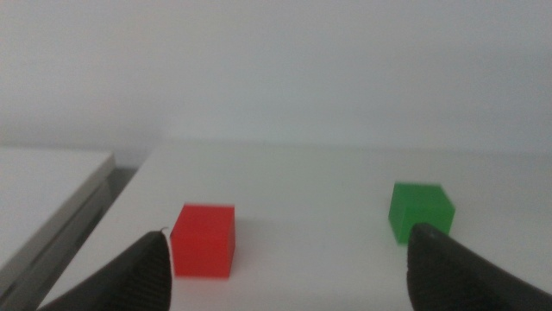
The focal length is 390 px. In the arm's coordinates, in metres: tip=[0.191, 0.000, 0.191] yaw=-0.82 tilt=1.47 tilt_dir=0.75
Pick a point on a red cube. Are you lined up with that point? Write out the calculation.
Red cube: at (203, 240)
Where the gripper would land if lowered vertically: below the image
Error right in the image ~ -0.061 m
Error up in the image ~ 0.176 m
Image right, in the arm's axes = (cos(yaw), sin(yaw)) = (cos(-0.82), sin(-0.82)) = (0.682, -0.731)
Image up, in the arm's axes = (-sin(yaw), cos(yaw)) = (0.731, 0.682)
Move = error right * image right + error up * image up = -0.061 * (0.682, -0.731) + 0.176 * (0.731, 0.682) = (0.087, 0.165) m
New position = tip + move = (0.191, 0.000) + (0.087, 0.165) = (0.278, 0.165) m
Distance to move = sqrt(0.087**2 + 0.165**2) = 0.187 m
Lined up (within 0.02 m)? 0.187 >= 0.02, so no
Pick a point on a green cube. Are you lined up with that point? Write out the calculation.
Green cube: at (420, 212)
Where the gripper would land if lowered vertically: below the image
Error right in the image ~ 0.151 m
Error up in the image ~ 0.235 m
Image right, in the arm's axes = (cos(yaw), sin(yaw)) = (cos(-0.82), sin(-0.82)) = (0.682, -0.731)
Image up, in the arm's axes = (-sin(yaw), cos(yaw)) = (0.731, 0.682)
Move = error right * image right + error up * image up = 0.151 * (0.682, -0.731) + 0.235 * (0.731, 0.682) = (0.275, 0.050) m
New position = tip + move = (0.191, 0.000) + (0.275, 0.050) = (0.466, 0.050) m
Distance to move = sqrt(0.275**2 + 0.050**2) = 0.280 m
Lined up (within 0.02 m)? 0.280 >= 0.02, so no
